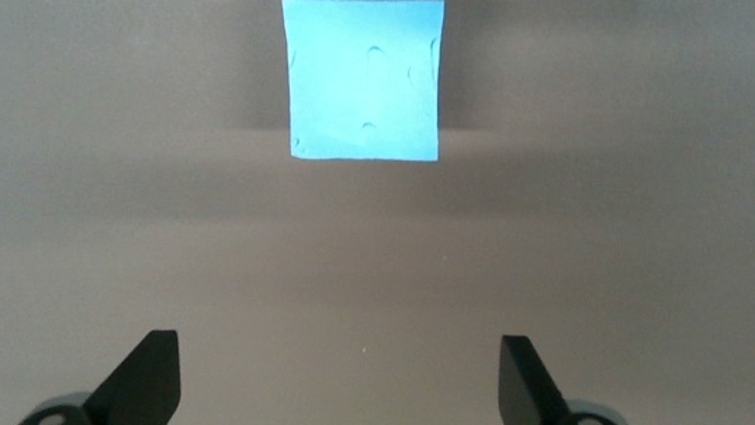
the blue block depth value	19.7 cm
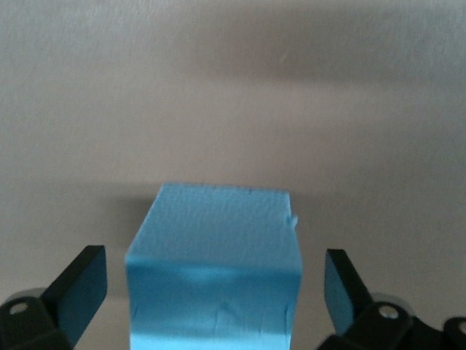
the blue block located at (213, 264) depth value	11.7 cm
